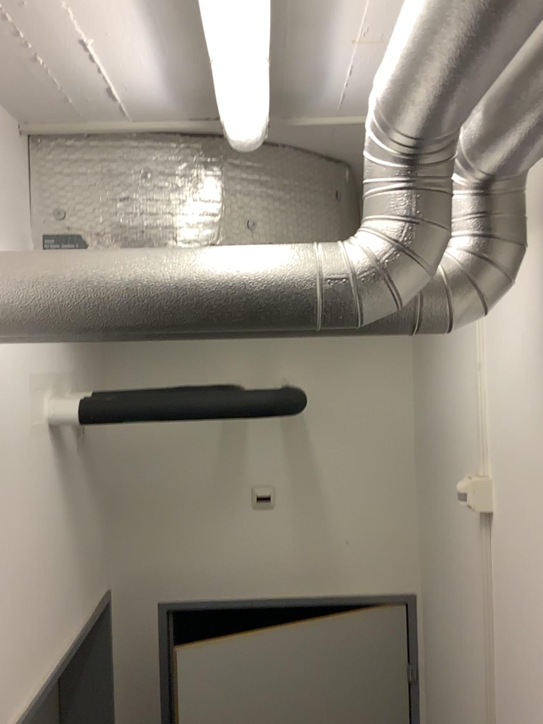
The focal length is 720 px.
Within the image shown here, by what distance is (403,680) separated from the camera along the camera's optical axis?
108 inches

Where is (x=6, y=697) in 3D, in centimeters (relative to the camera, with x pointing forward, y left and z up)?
(163, 60, -77)

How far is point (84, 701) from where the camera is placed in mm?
2568

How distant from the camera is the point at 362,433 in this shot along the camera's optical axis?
9.18 ft

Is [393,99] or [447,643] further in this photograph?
[447,643]

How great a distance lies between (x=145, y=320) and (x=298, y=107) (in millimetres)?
838

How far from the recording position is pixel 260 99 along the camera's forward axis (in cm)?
168

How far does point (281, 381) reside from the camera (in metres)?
2.80

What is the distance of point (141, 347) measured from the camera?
9.00 feet

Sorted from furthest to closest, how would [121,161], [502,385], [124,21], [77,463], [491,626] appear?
[77,463] > [121,161] > [491,626] > [502,385] > [124,21]

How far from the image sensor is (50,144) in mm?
1946

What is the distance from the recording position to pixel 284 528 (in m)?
2.78

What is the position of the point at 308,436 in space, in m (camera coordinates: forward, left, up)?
(2.79, -0.14, -0.29)

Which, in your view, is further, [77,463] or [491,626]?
[77,463]

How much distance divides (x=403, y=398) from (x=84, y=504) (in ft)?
4.13

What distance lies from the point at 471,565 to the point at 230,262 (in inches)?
51.0

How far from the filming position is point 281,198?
2.12 m

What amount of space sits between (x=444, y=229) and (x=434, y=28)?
1.50 feet

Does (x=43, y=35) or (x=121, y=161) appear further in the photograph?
(x=121, y=161)

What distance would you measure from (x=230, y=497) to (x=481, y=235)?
1716mm

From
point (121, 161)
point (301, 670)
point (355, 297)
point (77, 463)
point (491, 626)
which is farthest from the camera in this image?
point (301, 670)

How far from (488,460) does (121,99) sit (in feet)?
4.00

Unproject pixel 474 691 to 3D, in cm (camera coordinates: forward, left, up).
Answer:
(200, -57, -92)
